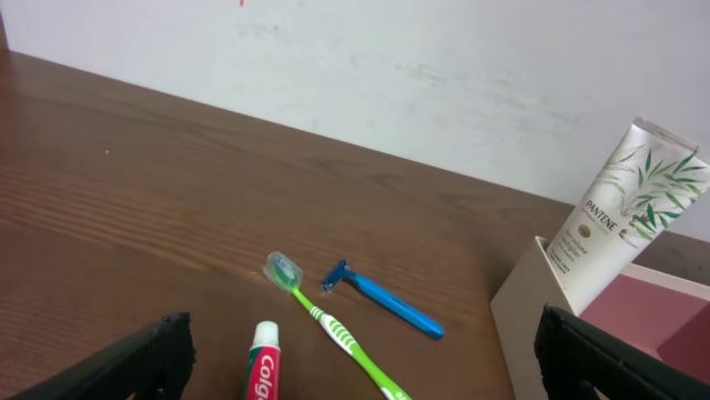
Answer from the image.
**A list of the two items meant to run from right to left was accidentally written left to right. Which item heads that mistaken list, the white tube at (651, 179) or the red toothpaste tube at (264, 351)?**
The red toothpaste tube

**If this photo were printed and then turned round through a full circle, which side would the white tube at (651, 179) be on, left or right?**
Right

